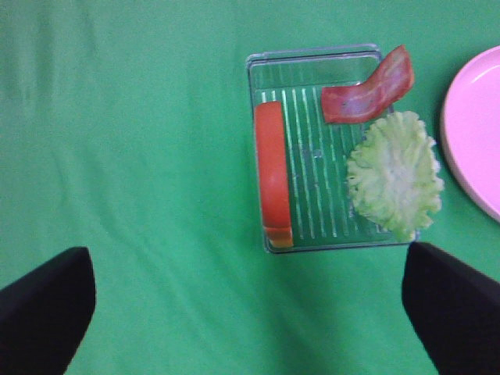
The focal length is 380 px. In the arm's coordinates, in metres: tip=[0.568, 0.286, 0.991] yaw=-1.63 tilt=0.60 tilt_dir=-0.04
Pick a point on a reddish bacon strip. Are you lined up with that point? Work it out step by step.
Reddish bacon strip: at (358, 103)
Spot straight below the gripper: (244, 266)
Error right in the picture ≈ 0.118 m
Error up in the picture ≈ 0.169 m
Picture right, in the arm's axes = (cos(yaw), sin(yaw)) = (cos(-1.63), sin(-1.63)) = (-0.059, -0.998)
Picture up, in the arm's axes = (-sin(yaw), cos(yaw)) = (0.998, -0.059)
Move = error right × picture right + error up × picture up = 0.118 × (-0.059, -0.998) + 0.169 × (0.998, -0.059) = (0.162, -0.128) m
New position = tip + move = (0.568, 0.286) + (0.162, -0.128) = (0.730, 0.158) m
Distance to move = √(0.162² + (-0.128)²) = 0.206 m
Lined up (within 0.02 m)? 0.206 ≥ 0.02, so no
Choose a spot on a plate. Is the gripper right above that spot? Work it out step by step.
Plate: at (471, 109)
Spot straight below the gripper: (244, 266)
Error right in the picture ≈ 0.231 m
Error up in the picture ≈ 0.160 m
Picture right, in the arm's axes = (cos(yaw), sin(yaw)) = (cos(-1.63), sin(-1.63)) = (-0.059, -0.998)
Picture up, in the arm's axes = (-sin(yaw), cos(yaw)) = (0.998, -0.059)
Move = error right × picture right + error up × picture up = 0.231 × (-0.059, -0.998) + 0.160 × (0.998, -0.059) = (0.146, -0.240) m
New position = tip + move = (0.568, 0.286) + (0.146, -0.240) = (0.714, 0.046) m
Distance to move = √(0.146² + (-0.240)²) = 0.281 m
Lined up (within 0.02 m)? 0.281 ≥ 0.02, so no
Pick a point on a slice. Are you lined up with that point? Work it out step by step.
Slice: at (269, 128)
Spot straight below the gripper: (244, 266)
Error right in the picture ≈ 0.016 m
Error up in the picture ≈ 0.096 m
Picture right, in the arm's axes = (cos(yaw), sin(yaw)) = (cos(-1.63), sin(-1.63)) = (-0.059, -0.998)
Picture up, in the arm's axes = (-sin(yaw), cos(yaw)) = (0.998, -0.059)
Move = error right × picture right + error up × picture up = 0.016 × (-0.059, -0.998) + 0.096 × (0.998, -0.059) = (0.095, -0.022) m
New position = tip + move = (0.568, 0.286) + (0.095, -0.022) = (0.663, 0.264) m
Distance to move = √(0.095² + (-0.022)²) = 0.098 m
Lined up (within 0.02 m)? 0.098 ≥ 0.02, so no
